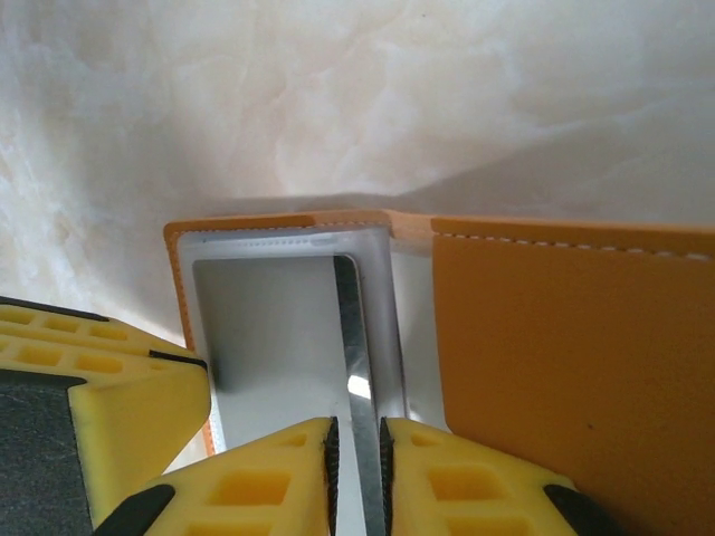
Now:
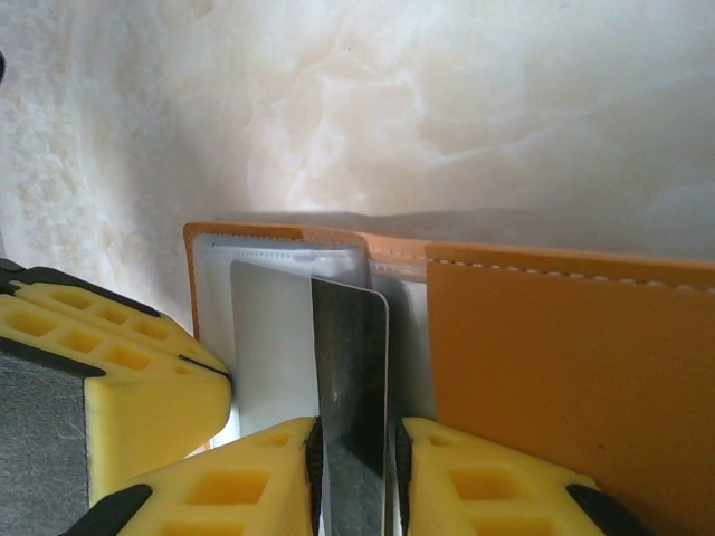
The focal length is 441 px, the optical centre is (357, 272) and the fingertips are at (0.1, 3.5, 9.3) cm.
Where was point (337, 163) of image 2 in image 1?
[403, 138]
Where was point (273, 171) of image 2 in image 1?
[313, 148]
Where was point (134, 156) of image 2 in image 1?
[107, 135]
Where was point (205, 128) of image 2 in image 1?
[214, 102]
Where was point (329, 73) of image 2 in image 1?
[395, 40]
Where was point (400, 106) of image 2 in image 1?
[489, 77]
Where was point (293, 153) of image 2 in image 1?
[342, 128]
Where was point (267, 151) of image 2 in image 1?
[306, 126]
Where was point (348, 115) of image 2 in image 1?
[419, 86]
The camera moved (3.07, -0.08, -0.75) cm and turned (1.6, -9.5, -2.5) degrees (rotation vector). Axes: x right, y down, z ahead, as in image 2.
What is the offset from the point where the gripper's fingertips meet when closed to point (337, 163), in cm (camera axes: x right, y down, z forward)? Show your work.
In image 1: (403, 138)
Lens distortion: small
With the camera's turn undone = (403, 138) rotated by (-1.6, 9.5, 2.5) degrees = (484, 151)
Shift in x = 484 - 337 = 147 px
Pixels from centre = 484 - 357 = 127 px
Depth = (focal length · move right - pixels from centre · move ahead) / shift = (441 · 3.07 - 127 · (-0.75)) / 147 = (1353.87 - (-95.25)) / 147 = 1449.12 / 147 = 9.9 cm
Right of the camera = (x - centre x) · depth / focal length = (337 - 357) · 9.9 / 441 = -0.4 cm
Down from the camera = (y - centre y) · depth / focal length = (163 - 272) · 9.9 / 441 = -2.4 cm
Offset = (right, down, depth) - fingertips = (-0.4, -2.4, 9.9) - (0.1, 3.5, 9.3) = (-0.5, -5.9, 0.6) cm
Between the fingers? no
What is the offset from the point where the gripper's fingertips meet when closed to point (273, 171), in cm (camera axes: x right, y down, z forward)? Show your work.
In image 1: (313, 148)
Lens distortion: small
With the camera's turn undone = (313, 148) rotated by (-1.6, 9.5, 2.5) degrees = (391, 161)
Shift in x = 391 - 273 = 118 px
Pixels from centre = 391 - 357 = 34 px
Depth = (focal length · move right - pixels from centre · move ahead) / shift = (441 · 3.07 - 34 · (-0.75)) / 118 = (1353.87 - (-25.5)) / 118 = 1379.37 / 118 = 11.7 cm
Right of the camera = (x - centre x) · depth / focal length = (273 - 357) · 11.7 / 441 = -2.2 cm
Down from the camera = (y - centre y) · depth / focal length = (171 - 272) · 11.7 / 441 = -2.7 cm
Offset = (right, down, depth) - fingertips = (-2.2, -2.7, 11.7) - (0.1, 3.5, 9.3) = (-2.3, -6.2, 2.4) cm
Between the fingers? no
